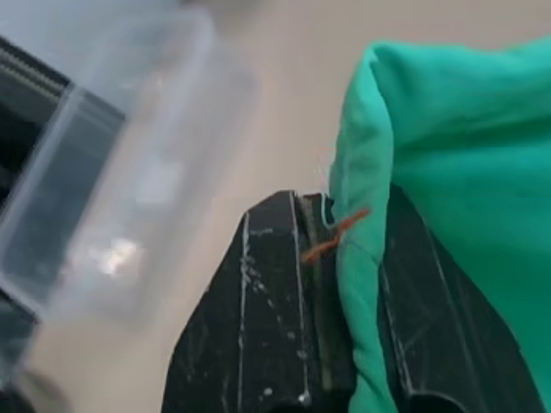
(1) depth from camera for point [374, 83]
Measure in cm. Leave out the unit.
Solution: 7.7
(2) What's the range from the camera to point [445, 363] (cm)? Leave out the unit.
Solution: 5.9
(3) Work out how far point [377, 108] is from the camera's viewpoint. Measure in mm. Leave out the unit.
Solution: 75
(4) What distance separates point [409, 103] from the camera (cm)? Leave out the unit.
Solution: 7.9
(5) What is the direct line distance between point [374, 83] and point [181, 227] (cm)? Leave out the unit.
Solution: 30.8
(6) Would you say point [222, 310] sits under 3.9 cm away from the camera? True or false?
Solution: false
